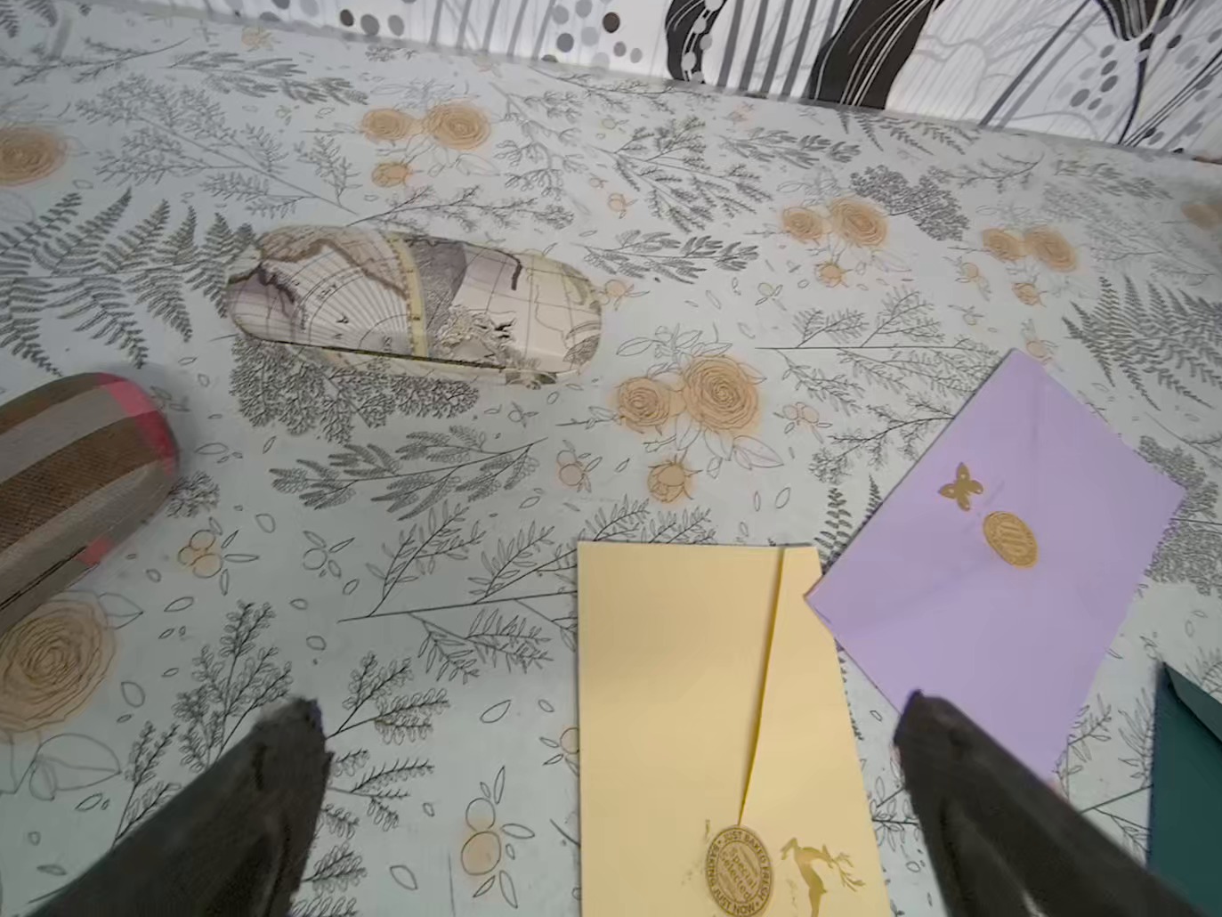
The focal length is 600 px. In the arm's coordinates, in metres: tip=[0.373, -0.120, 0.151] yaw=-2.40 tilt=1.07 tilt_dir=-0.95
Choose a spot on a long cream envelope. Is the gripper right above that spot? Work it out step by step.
Long cream envelope: at (724, 811)
Where the gripper would land: (522, 774)
Gap right in the image ≈ 0.074 m
Gap up in the image ≈ -0.011 m
Image right, in the arm's axes = (cos(yaw), sin(yaw)) = (cos(-2.40), sin(-2.40)) = (-0.737, -0.675)
Image up, in the arm's axes = (-sin(yaw), cos(yaw)) = (0.675, -0.737)
Move = gap right × image right + gap up × image up = 0.074 × (-0.737, -0.675) + (-0.011) × (0.675, -0.737) = (-0.062, -0.042) m
New position = tip + move = (0.373, -0.120) + (-0.062, -0.042) = (0.311, -0.162) m
Length of the move = √((-0.062)² + (-0.042)²) = 0.075 m
Lined up (within 0.02 m)? 0.075 ≥ 0.02, so no
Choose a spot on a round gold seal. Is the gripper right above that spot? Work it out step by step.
Round gold seal: at (736, 863)
Where the gripper would land: (522, 774)
Gap right in the image ≈ 0.076 m
Gap up in the image ≈ -0.025 m
Image right, in the arm's axes = (cos(yaw), sin(yaw)) = (cos(-2.40), sin(-2.40)) = (-0.737, -0.675)
Image up, in the arm's axes = (-sin(yaw), cos(yaw)) = (0.675, -0.737)
Move = gap right × image right + gap up × image up = 0.076 × (-0.737, -0.675) + (-0.025) × (0.675, -0.737) = (-0.073, -0.033) m
New position = tip + move = (0.373, -0.120) + (-0.073, -0.033) = (0.300, -0.153) m
Length of the move = √((-0.073)² + (-0.033)²) = 0.080 m
Lined up (within 0.02 m)? 0.080 ≥ 0.02, so no
